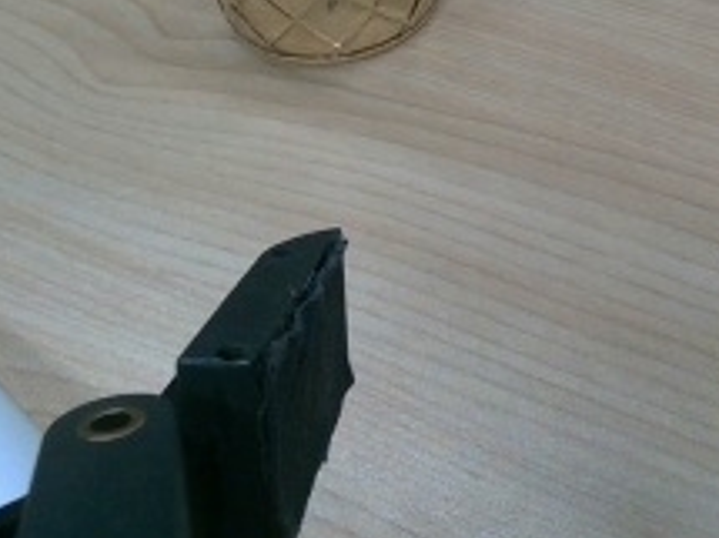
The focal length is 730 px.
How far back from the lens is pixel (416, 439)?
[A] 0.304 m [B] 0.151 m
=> B
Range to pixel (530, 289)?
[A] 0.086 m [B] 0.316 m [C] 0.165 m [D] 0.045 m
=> C
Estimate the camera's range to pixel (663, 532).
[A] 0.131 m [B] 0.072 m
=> A
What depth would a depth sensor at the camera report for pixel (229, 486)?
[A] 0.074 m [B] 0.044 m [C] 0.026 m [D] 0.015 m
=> A
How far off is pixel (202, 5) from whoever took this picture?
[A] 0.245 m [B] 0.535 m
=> A
